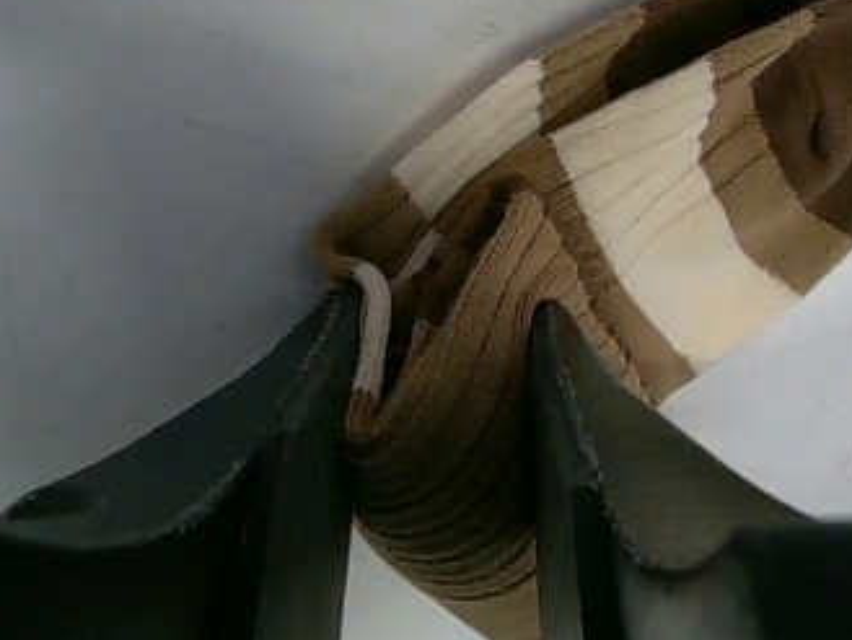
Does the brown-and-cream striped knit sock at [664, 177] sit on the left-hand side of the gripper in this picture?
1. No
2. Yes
1
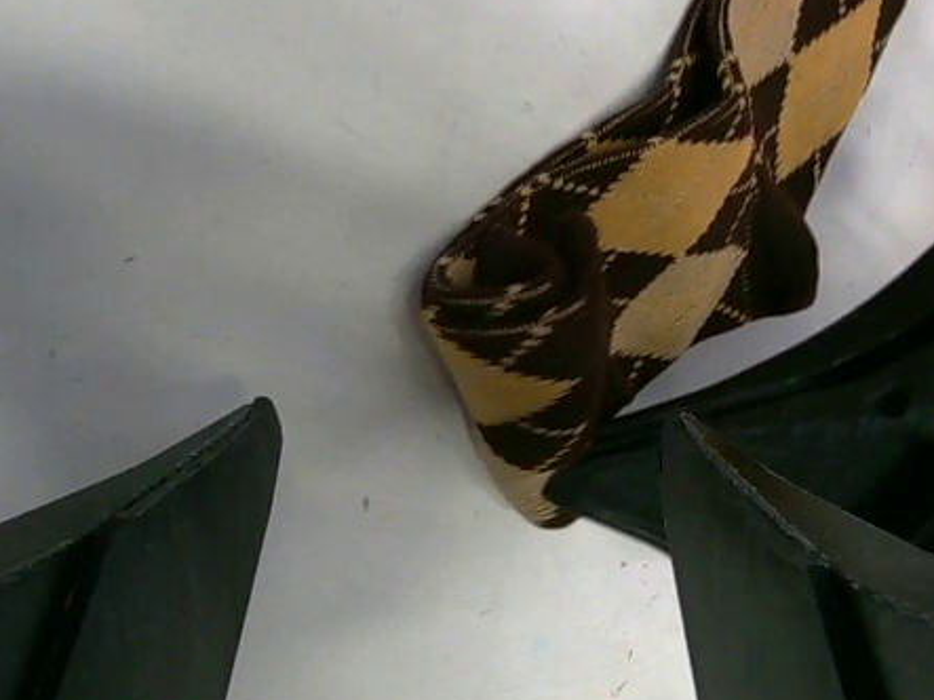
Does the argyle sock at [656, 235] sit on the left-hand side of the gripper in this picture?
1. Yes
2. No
2
